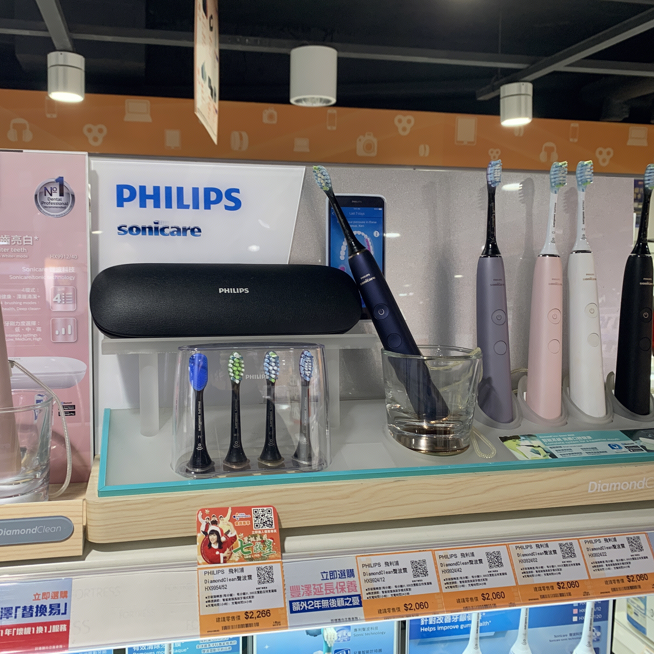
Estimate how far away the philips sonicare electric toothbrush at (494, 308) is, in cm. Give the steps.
Edge pixels: (489, 161), (503, 423)
Physical size parallel to the image plane ~ 24.7 cm
Size in the image = sqrt((503 - 489)**2 + (423 - 161)**2) = 262 px
Focal length ~ 650 px
Distance from the camera = focal length * physical size / size in the image = 650 * 24.7 / 262 = 61.3 cm
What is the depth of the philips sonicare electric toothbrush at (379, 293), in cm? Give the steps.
Edge pixels: (313, 166), (437, 420)
Physical size parallel to the image plane ~ 25.6 cm
Size in the image = sqrt((437 - 313)**2 + (420 - 166)**2) = 283 px
Distance from the camera = focal length * physical size / size in the image = 650 * 25.6 / 283 = 58.8 cm
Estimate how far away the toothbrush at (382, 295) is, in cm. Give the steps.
Edge pixels: (313, 167), (436, 419)
Physical size parallel to the image plane ~ 25.4 cm
Size in the image = sqrt((436 - 313)**2 + (419 - 167)**2) = 280 px
Distance from the camera = focal length * physical size / size in the image = 650 * 25.4 / 280 = 59.0 cm
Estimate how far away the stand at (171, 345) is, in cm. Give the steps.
Edge pixels: (102, 354), (376, 341)
Physical size parallel to the image plane ~ 23.9 cm
Size in the image = sqrt((376 - 102)**2 + (354 - 341)**2) = 274 px
Distance from the camera = focal length * physical size / size in the image = 650 * 23.9 / 274 = 56.7 cm
